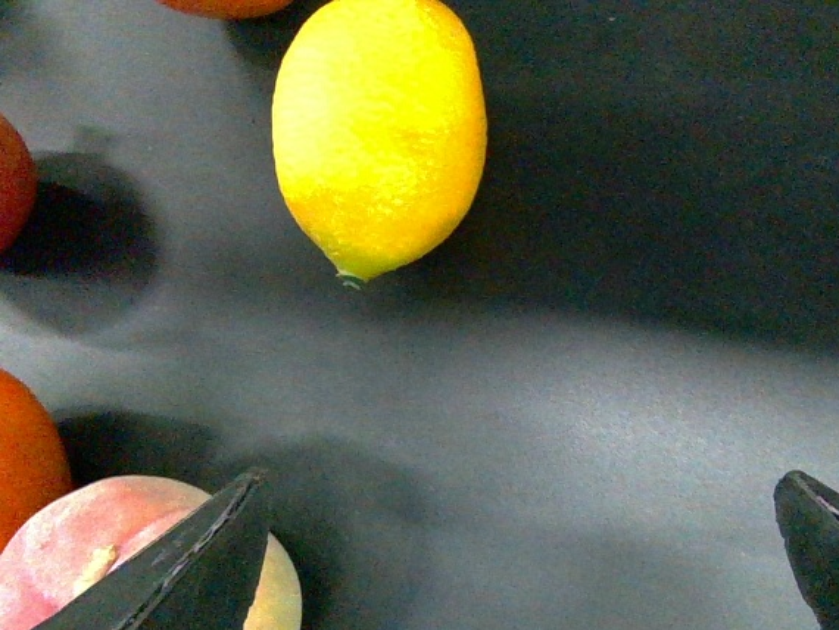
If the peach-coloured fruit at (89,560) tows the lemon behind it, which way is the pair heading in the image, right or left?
left
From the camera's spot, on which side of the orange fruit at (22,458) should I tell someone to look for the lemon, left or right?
right
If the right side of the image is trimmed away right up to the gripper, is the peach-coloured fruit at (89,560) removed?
no
